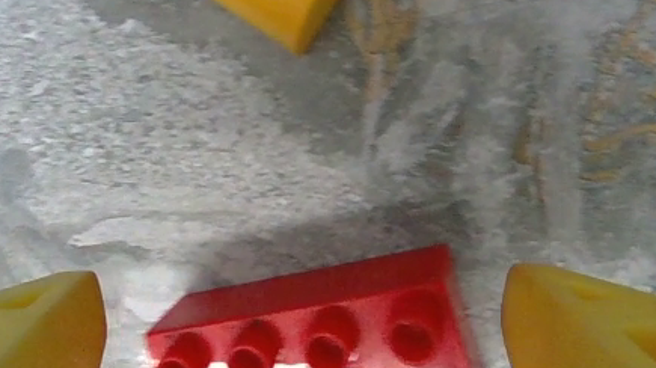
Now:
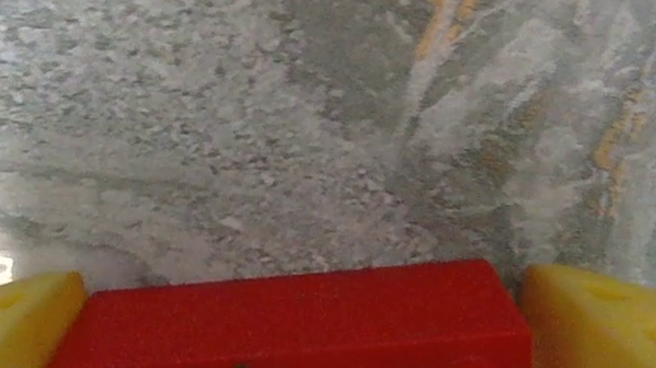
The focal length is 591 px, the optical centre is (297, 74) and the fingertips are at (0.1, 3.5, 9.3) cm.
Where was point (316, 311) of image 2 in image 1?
[311, 288]
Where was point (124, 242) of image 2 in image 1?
[200, 257]
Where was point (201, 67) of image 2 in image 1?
[228, 131]
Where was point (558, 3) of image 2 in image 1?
[456, 47]
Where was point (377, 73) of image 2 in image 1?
[340, 117]
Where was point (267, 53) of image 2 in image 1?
[267, 115]
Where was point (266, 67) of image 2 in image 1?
[267, 125]
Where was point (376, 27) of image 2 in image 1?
[333, 86]
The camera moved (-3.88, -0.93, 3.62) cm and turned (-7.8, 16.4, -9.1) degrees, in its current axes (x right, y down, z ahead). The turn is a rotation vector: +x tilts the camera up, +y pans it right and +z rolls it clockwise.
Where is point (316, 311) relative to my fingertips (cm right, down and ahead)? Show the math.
Same point in image 1: (311, 288)
Lens distortion: small
Without the rotation = (311, 288) rotated by (7.8, -16.4, 9.1) degrees = (113, 194)
Disparity in x = 113 − 316 = -203 px
Pixels from centre = 113 − 297 = -184 px
Depth = (focal length × move right − pixels from centre × move ahead) / disparity = (591 × (-3.88) − (-184) × 3.62) / (-203) = (-2293.08 − (-666.08)) / (-203) = -1627 / (-203) = 8.0 cm
Right of the camera = (x − centre x) × depth / focal length = (316 − 297) × 8.0 / 591 = 0.3 cm
Down from the camera = (y − centre y) × depth / focal length = (311 − 74) × 8.0 / 591 = 3.2 cm
From the fingertips = (right, down, depth) − fingertips = (0.3, 3.2, 8.0) − (0.1, 3.5, 9.3) = (0.2, -0.3, -1.3) cm
Between the fingers? yes
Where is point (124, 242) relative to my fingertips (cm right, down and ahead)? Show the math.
Same point in image 1: (200, 257)
Lens distortion: small
Without the rotation = (200, 257) rotated by (7.8, -16.4, 9.1) degrees = (-5, 153)
Disparity in x = -5 − 124 = -129 px
Pixels from centre = -5 − 297 = -302 px
Depth = (focal length × move right − pixels from centre × move ahead) / disparity = (591 × (-3.88) − (-302) × 3.62) / (-129) = (-2293.08 − (-1093.24)) / (-129) = -1199.84 / (-129) = 9.3 cm
Right of the camera = (x − centre x) × depth / focal length = (124 − 297) × 9.3 / 591 = -2.7 cm
Down from the camera = (y − centre y) × depth / focal length = (242 − 74) × 9.3 / 591 = 2.6 cm
From the fingertips = (right, down, depth) − fingertips = (-2.7, 2.6, 9.3) − (0.1, 3.5, 9.3) = (-2.8, -0.9, 0.0) cm
Between the fingers? maybe
